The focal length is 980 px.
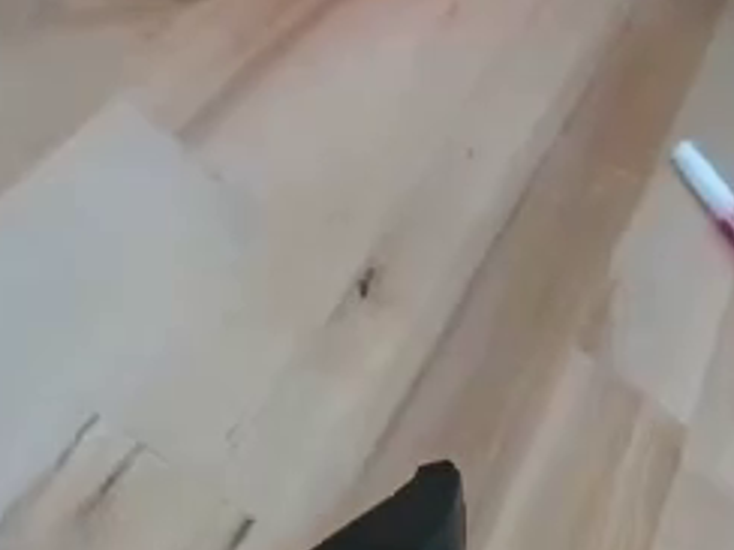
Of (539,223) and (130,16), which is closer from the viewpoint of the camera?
(130,16)

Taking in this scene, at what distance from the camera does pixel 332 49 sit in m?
0.292

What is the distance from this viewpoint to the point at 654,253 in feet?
1.014

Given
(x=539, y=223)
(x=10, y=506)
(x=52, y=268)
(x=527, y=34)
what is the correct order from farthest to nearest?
(x=527, y=34)
(x=539, y=223)
(x=52, y=268)
(x=10, y=506)

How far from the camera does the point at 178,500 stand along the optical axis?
205 mm

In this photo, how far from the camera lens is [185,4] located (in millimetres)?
276

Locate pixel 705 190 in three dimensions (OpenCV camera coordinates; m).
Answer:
(0.119, -0.030, 0.333)

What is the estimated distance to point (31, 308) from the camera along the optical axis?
0.214 meters

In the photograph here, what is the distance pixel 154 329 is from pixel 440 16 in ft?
0.504

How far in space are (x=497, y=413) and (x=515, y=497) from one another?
2.3 cm

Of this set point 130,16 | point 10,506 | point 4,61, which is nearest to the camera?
point 10,506

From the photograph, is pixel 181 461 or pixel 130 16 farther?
pixel 130 16

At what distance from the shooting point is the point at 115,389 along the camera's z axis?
0.697ft

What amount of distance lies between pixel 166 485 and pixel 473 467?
0.073 m

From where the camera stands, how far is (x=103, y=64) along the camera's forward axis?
0.835 feet

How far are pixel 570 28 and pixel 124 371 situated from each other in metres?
0.213

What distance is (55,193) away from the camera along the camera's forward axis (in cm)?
23.0

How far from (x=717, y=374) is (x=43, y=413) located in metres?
0.193

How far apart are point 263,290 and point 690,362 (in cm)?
13.5

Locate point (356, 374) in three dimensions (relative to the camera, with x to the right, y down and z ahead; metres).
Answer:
(-0.002, 0.024, 0.238)

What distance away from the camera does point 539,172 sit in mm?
304

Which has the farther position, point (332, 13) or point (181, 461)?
point (332, 13)

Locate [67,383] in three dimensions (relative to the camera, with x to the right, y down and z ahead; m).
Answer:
(-0.058, 0.022, 0.209)
